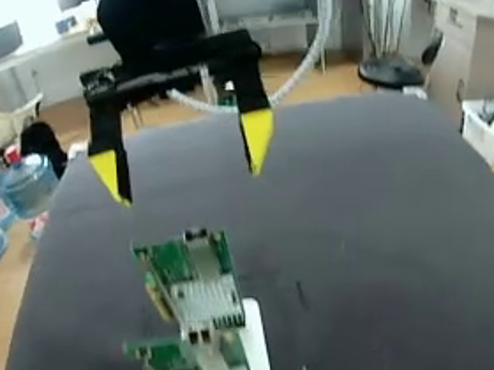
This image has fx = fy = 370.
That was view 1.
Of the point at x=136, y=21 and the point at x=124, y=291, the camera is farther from the point at x=124, y=291.
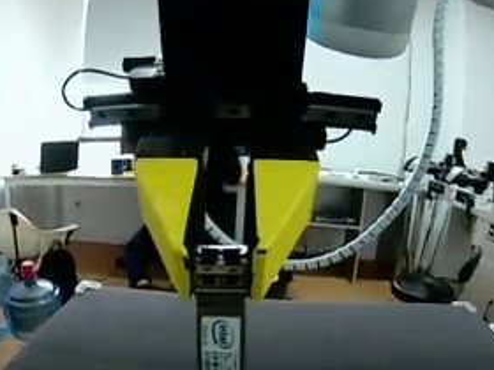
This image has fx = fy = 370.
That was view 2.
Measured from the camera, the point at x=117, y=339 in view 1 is 0.35 metres away.
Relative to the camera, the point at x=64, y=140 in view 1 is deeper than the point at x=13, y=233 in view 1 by 0.71 metres.
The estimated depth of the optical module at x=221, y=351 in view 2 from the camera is 0.11 metres.
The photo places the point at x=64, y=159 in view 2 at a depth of 2.51 metres.
